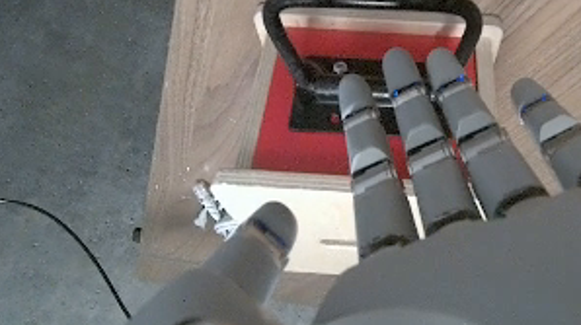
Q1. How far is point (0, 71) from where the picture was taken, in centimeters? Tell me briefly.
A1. The camera's distance to point (0, 71) comes out to 104.6 cm.

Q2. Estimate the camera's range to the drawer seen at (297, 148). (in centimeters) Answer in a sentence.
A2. The drawer seen at (297, 148) has a depth from the camera of 22.2 cm.

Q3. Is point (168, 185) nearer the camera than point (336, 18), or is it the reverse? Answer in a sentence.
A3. Between point (168, 185) and point (336, 18), the one that comes first in depth is point (336, 18).

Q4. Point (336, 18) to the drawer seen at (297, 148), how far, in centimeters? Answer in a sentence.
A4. Measured point to point, point (336, 18) and the drawer seen at (297, 148) are 7.7 cm apart.

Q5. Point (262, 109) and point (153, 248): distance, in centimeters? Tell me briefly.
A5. From point (262, 109) to point (153, 248) it is 56.8 cm.

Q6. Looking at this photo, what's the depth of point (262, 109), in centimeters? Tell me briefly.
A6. The range from the camera to point (262, 109) is 23.6 cm.

